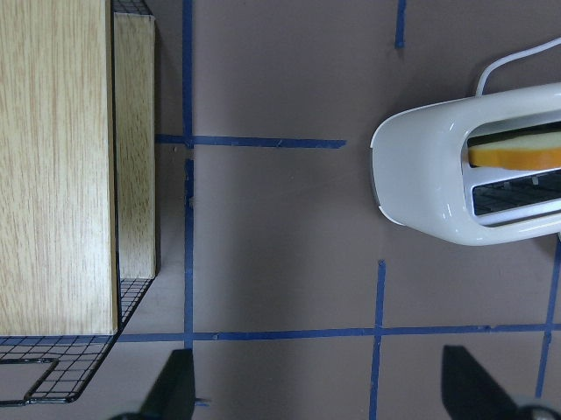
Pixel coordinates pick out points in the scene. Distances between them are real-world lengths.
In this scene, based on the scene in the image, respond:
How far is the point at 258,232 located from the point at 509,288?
13.67 inches

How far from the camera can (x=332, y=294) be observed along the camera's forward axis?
1.685ft

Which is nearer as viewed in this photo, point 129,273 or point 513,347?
point 129,273

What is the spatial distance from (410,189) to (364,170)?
0.111 metres

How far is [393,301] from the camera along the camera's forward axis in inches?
20.66

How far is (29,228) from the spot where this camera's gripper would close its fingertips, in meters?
0.240

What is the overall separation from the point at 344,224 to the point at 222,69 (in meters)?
0.232

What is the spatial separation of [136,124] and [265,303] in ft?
0.849

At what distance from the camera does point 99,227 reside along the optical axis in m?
0.297

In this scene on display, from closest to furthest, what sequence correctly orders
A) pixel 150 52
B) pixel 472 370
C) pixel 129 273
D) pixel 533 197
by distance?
pixel 472 370
pixel 533 197
pixel 150 52
pixel 129 273

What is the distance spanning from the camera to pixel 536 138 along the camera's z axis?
1.104 feet

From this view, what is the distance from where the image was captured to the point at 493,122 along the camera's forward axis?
0.348m

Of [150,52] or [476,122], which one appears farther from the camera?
[150,52]

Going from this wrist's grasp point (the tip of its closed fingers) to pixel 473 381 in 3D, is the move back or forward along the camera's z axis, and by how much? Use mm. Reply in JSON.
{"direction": "back", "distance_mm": 40}

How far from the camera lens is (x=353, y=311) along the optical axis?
520 millimetres

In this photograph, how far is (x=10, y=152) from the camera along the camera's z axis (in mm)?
283

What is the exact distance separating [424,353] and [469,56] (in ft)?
1.258

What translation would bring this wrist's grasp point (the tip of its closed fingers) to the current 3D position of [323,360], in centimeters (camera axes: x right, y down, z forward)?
(3.8, 13.8, 36.4)

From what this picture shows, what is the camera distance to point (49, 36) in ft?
0.907

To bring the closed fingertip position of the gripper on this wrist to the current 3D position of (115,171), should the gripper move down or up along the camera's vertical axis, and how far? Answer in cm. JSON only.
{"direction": "up", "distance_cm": 8.6}

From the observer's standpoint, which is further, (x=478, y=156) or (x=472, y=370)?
(x=478, y=156)

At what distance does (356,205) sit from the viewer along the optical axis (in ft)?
1.641

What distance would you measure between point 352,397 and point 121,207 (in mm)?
381

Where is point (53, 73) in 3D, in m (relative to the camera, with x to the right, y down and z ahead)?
(-0.160, -0.094, 0.280)

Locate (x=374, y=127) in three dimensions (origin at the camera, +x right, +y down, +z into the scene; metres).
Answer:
(0.109, -0.099, 0.489)

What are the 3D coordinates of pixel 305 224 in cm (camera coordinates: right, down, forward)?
(2.6, 1.9, 49.6)

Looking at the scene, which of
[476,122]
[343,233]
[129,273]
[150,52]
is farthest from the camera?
[343,233]
